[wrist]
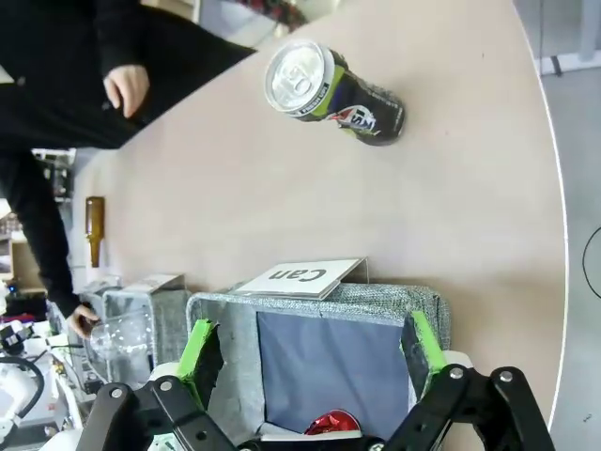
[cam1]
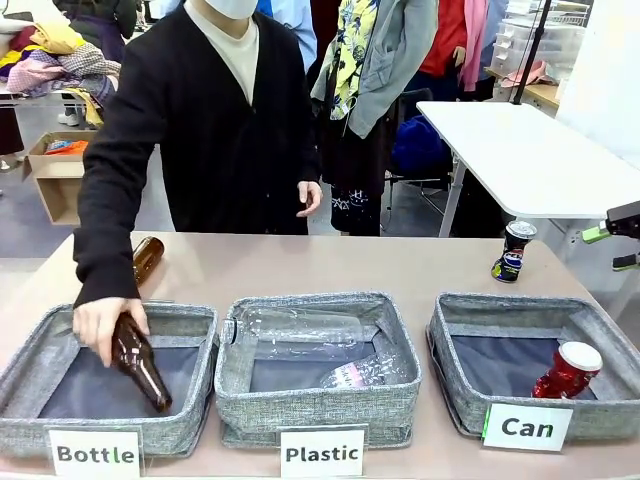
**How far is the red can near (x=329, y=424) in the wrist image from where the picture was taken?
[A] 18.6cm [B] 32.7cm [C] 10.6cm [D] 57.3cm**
[B]

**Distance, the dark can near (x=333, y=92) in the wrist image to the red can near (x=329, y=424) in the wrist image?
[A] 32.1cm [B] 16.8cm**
[A]

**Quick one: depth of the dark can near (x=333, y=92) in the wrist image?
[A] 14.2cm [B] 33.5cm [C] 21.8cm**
[C]

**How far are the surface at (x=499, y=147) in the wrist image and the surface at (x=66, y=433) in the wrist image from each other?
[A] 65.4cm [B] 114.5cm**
[B]

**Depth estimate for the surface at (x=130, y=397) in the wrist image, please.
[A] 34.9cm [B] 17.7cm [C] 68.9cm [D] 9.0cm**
[D]

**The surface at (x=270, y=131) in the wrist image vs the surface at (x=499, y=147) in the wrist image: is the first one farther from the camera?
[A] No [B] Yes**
[B]

